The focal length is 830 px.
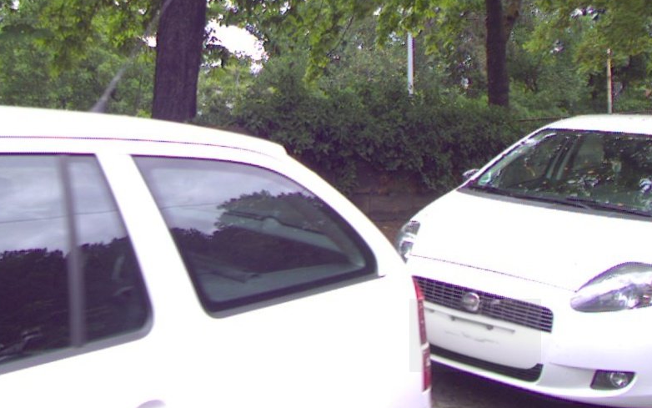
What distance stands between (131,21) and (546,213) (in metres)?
8.98

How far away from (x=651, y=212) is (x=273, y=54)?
38165 millimetres

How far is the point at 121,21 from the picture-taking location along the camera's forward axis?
40.1ft

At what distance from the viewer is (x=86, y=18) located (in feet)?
37.5

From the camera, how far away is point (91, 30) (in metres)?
12.2

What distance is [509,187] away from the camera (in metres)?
5.18

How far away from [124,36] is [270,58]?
83.3 ft

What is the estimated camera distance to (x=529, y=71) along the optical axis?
57448mm

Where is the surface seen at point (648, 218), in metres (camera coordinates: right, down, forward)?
(1.58, 0.05, 4.59)

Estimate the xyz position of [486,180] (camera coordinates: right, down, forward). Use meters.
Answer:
(0.94, -0.15, 5.33)

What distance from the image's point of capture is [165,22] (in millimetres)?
8369

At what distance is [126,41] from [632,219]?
9263 millimetres

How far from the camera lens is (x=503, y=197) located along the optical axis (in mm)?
5029

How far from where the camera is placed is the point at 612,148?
5173 millimetres

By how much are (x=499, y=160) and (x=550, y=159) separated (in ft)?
1.25

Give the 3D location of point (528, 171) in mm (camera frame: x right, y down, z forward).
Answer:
(1207, -207, 5422)

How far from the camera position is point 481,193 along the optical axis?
16.8 ft
